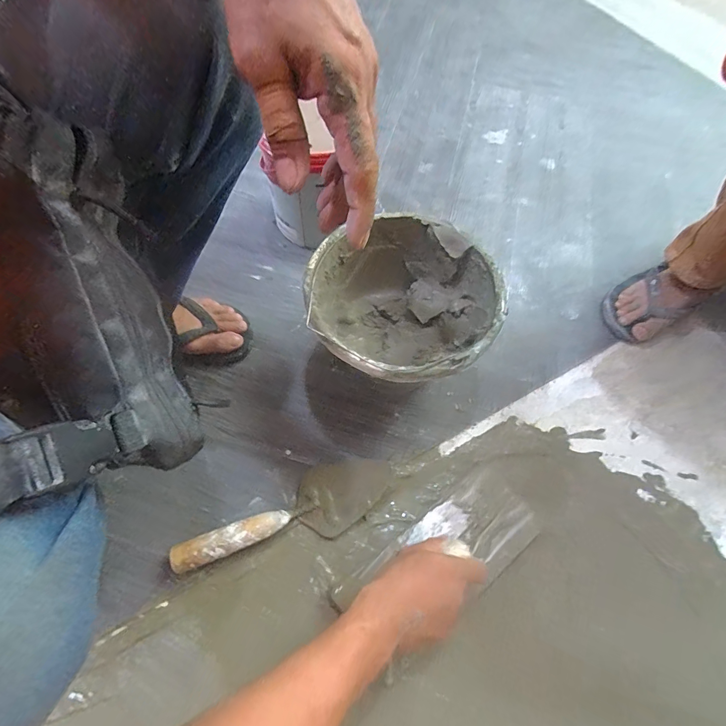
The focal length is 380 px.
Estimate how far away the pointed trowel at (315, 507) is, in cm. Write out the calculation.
Edge pixels: (176, 575), (385, 460)
Actual span ≈ 30.2 cm
Span in pixels = √((385 - 176)² + (575 - 460)²) = 239 px
Depth = focal length × actual span / span in pixels = 380 × 30.2 / 239 = 48.0 cm
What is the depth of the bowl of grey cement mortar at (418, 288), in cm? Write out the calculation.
Edge pixels: (303, 299), (507, 299)
Actual span ≈ 28.3 cm
Span in pixels = 507 - 303 = 204 px
Depth = focal length × actual span / span in pixels = 380 × 28.3 / 204 = 52.7 cm
